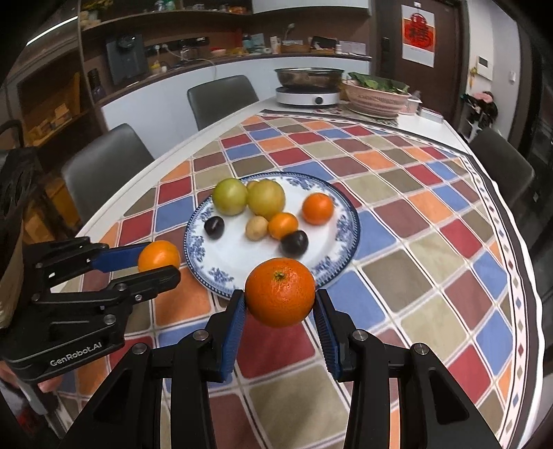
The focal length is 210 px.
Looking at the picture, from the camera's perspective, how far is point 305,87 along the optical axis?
0.612 m

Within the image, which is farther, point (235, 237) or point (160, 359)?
point (235, 237)

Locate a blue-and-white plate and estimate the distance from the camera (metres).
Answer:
(341,237), 0.238 metres

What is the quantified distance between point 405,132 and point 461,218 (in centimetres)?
38.6

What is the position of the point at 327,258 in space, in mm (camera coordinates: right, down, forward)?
(50, 22, 221)

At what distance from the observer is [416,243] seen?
0.773 ft

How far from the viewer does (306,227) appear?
263mm

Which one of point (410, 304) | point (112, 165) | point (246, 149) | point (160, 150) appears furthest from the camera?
point (160, 150)

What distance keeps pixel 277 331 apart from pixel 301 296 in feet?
0.317

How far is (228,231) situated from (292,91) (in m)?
0.638

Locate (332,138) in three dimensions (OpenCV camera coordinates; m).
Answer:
(0.125, -0.237, 0.456)

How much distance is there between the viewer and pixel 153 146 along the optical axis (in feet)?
2.904

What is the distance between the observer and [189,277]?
22.9 cm

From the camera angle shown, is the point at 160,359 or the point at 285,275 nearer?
the point at 160,359

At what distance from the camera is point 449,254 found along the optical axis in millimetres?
219

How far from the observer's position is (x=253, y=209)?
25.7 cm

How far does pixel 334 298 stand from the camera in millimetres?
201

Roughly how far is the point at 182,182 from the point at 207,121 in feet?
1.849
